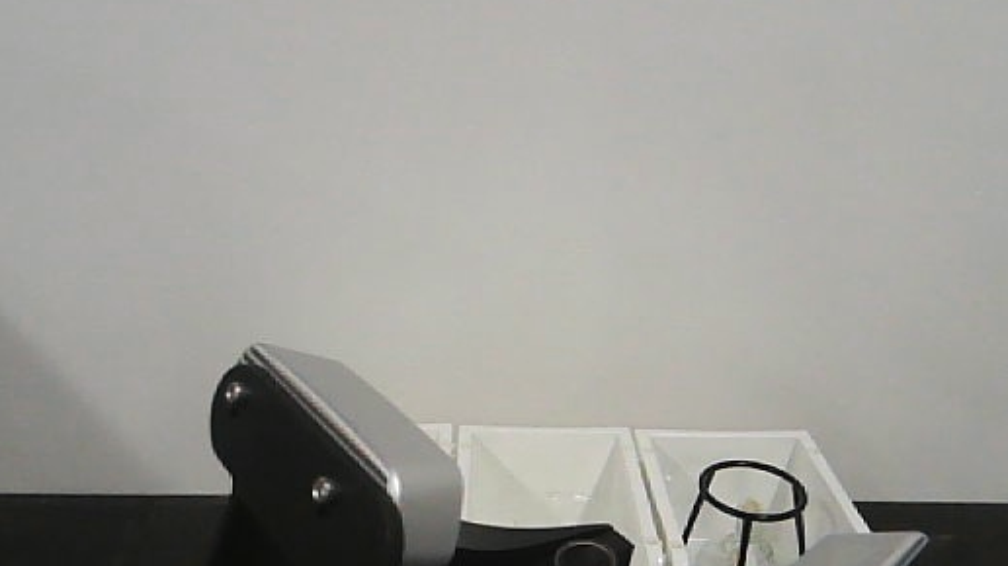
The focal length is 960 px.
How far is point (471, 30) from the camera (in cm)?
78.1
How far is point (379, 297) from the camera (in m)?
0.878
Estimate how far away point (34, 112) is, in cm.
82.0
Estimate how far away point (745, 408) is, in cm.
91.6
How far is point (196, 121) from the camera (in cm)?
81.6
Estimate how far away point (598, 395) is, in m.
0.911
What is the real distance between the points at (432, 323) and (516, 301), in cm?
8.1
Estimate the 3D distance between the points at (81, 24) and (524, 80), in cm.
36.7
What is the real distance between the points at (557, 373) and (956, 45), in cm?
43.2
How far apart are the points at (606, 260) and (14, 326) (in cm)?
55.4
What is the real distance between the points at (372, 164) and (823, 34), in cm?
38.8
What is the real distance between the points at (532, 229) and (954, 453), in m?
0.473
